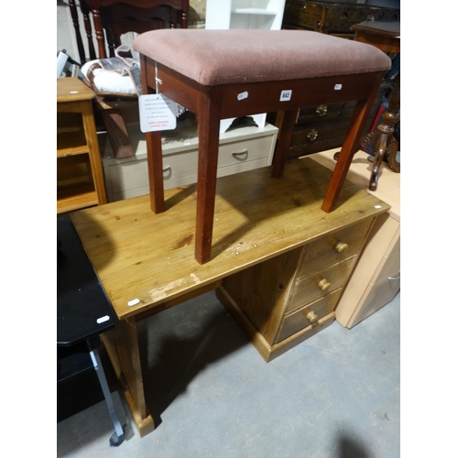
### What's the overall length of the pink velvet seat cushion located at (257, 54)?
533 millimetres

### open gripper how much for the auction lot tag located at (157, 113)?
102 millimetres

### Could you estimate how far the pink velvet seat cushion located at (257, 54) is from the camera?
814 millimetres

